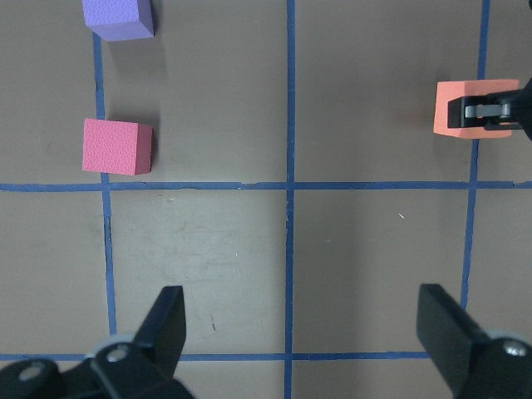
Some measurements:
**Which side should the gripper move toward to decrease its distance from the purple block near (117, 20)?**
left

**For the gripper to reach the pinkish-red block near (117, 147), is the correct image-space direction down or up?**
up

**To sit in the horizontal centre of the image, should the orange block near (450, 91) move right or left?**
left

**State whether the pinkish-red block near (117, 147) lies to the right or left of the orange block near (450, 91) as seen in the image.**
left

